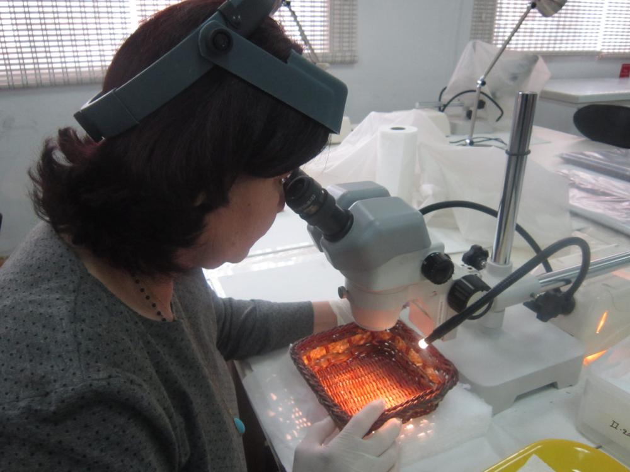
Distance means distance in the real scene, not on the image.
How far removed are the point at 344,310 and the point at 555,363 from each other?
0.40m

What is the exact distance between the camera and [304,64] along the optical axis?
0.53m

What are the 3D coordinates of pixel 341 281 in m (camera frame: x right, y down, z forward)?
(0.07, 0.11, 1.19)

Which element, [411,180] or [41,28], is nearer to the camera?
[411,180]

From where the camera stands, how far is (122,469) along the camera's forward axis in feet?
1.60

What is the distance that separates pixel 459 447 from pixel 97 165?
2.12 feet

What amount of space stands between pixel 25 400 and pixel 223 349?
48 centimetres

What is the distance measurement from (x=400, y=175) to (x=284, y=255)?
0.42 metres

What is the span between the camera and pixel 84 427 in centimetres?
47

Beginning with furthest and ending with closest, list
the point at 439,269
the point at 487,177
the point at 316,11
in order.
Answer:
1. the point at 316,11
2. the point at 487,177
3. the point at 439,269

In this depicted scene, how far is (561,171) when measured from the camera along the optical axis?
1.77m

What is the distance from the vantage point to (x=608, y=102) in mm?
2840

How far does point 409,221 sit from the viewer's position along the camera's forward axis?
67 centimetres

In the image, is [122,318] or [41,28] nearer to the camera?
[122,318]

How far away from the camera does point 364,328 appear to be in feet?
2.59

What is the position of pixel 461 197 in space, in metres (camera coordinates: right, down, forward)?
(0.42, -0.11, 1.36)

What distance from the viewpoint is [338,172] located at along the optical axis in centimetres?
155

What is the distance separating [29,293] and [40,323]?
0.05m

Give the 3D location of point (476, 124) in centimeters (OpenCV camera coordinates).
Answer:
(82, -56, 240)

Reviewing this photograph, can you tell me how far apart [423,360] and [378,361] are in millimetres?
87

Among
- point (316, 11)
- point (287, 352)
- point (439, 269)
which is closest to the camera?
point (439, 269)

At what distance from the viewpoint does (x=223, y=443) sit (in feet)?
2.24

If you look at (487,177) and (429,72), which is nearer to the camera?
(487,177)
